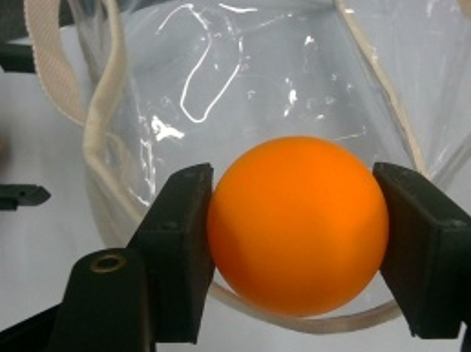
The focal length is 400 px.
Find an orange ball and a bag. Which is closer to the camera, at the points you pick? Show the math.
Orange ball: pixel (298, 216), depth: about 8.6 cm
Bag: pixel (402, 72), depth: about 34.2 cm
Compare the depths: 8.6 < 34.2
Closer: orange ball
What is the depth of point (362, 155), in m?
0.328
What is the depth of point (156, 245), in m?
0.078
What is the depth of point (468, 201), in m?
0.313
